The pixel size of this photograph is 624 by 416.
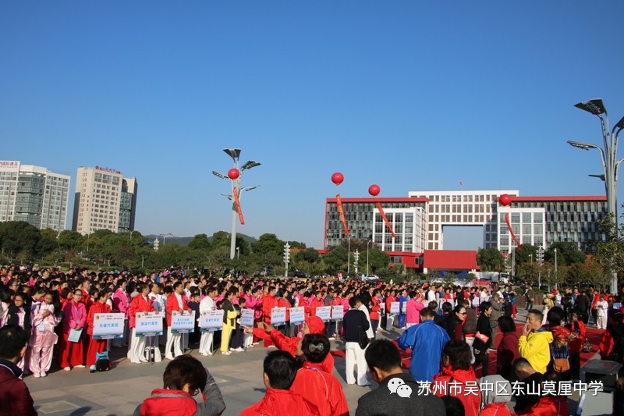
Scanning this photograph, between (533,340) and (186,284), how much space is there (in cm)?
1116

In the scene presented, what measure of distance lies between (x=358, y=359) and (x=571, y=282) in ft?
178

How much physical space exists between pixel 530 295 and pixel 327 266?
3881 cm

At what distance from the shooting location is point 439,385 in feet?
15.2

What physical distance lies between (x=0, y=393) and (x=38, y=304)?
6.35m

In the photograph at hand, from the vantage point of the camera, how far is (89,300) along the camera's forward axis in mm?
10773

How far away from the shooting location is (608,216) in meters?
19.1

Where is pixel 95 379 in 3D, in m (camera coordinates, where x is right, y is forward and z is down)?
(-3.88, 9.03, 3.07)

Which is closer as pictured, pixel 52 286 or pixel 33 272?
pixel 52 286

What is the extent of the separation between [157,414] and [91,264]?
218 feet

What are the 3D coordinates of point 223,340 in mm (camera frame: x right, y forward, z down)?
(-2194, 12492, 3287)

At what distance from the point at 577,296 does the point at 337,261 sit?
54.0m

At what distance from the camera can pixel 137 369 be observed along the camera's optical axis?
10086 mm

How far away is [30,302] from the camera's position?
9766 mm

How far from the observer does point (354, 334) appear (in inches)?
367

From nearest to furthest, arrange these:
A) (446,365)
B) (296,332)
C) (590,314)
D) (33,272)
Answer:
(446,365) → (296,332) → (33,272) → (590,314)

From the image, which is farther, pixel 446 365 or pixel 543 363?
pixel 543 363

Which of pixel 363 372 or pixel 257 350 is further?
pixel 257 350

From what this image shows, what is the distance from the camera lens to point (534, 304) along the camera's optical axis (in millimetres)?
32688

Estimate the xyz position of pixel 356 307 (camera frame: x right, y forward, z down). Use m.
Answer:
(0.83, 9.45, 1.86)

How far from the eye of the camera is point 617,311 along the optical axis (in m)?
8.81

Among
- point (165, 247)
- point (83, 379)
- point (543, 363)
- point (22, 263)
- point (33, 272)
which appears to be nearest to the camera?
point (543, 363)

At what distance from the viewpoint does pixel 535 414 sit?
17.0ft
